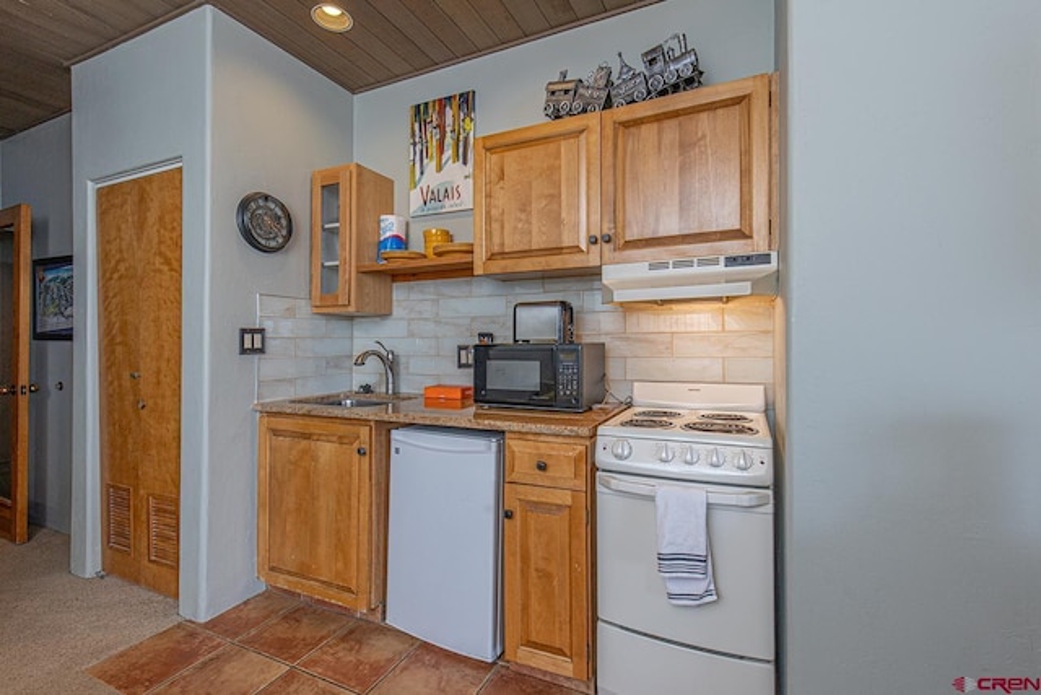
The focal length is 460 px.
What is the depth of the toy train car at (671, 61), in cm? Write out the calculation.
Opposite edges: (643, 71), (698, 58)
Real span ≈ 22.8 cm
Span in pixels = √((698 − 643)² + (71 − 58)²) = 57 px
Distance from the camera = focal length × real span ÷ span in pixels = 460 × 22.8 ÷ 57 = 184.0 cm
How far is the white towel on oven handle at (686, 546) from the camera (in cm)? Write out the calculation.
Opposite edges: (677, 486), (690, 606)
Real span ≈ 36.0 cm
Span in pixels = √((690 − 677)² + (606 − 486)²) = 121 px
Distance from the camera = focal length × real span ÷ span in pixels = 460 × 36.0 ÷ 121 = 136.9 cm
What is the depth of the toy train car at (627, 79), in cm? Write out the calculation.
Opposite edges: (620, 52), (620, 107)
Real span ≈ 22.8 cm
Span in pixels = 107 − 52 = 55 px
Distance from the camera = focal length × real span ÷ span in pixels = 460 × 22.8 ÷ 55 = 190.7 cm
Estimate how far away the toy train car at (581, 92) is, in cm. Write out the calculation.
Opposite edges: (544, 95), (611, 85)
Real span ≈ 29.2 cm
Span in pixels = √((611 − 544)² + (95 − 85)²) = 68 px
Distance from the camera = focal length × real span ÷ span in pixels = 460 × 29.2 ÷ 68 = 197.5 cm
